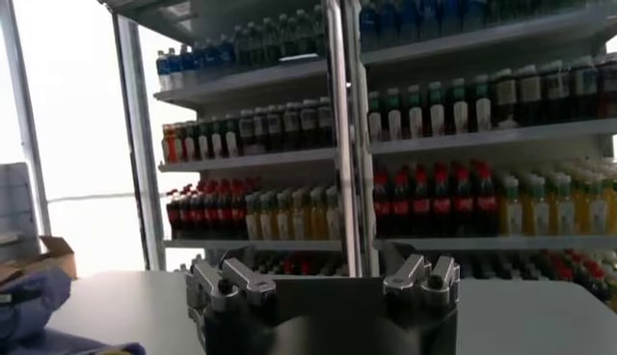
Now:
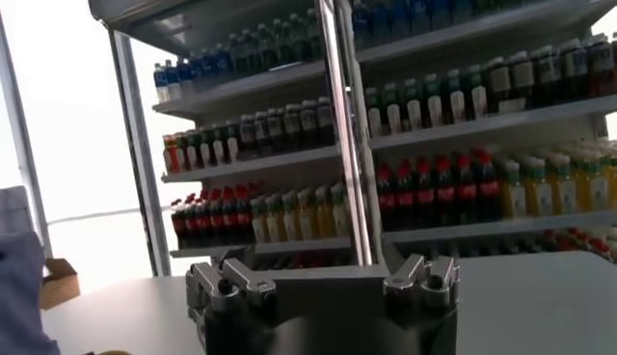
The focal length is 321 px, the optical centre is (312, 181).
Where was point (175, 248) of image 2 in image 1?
[169, 238]
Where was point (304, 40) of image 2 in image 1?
[309, 38]
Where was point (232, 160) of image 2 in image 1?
[230, 154]
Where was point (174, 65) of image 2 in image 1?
[177, 53]
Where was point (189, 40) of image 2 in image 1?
[195, 28]
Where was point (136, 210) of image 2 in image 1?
[131, 195]
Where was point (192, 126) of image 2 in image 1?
[193, 117]
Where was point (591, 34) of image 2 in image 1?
[605, 51]
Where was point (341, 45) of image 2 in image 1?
[346, 45]
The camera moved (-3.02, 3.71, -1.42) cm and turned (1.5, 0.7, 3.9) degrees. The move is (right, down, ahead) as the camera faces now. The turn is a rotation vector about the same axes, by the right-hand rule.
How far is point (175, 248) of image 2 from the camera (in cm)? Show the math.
Same point in image 1: (169, 238)
Lens distortion: small
Corrected for the turn = (169, 238) rotated by (-1.5, -0.7, -3.9) degrees = (168, 257)
Parallax in y = 257 − 248 = 9 px, too small to triangulate
Depth by eye ≈ 153.4 cm
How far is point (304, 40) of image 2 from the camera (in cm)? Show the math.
Same point in image 1: (309, 38)
Lens distortion: small
Corrected for the turn = (309, 38) rotated by (-1.5, -0.7, -3.9) degrees = (296, 49)
Parallax in y = 49 − 40 = 9 px, too small to triangulate
Depth by eye ≈ 131.2 cm
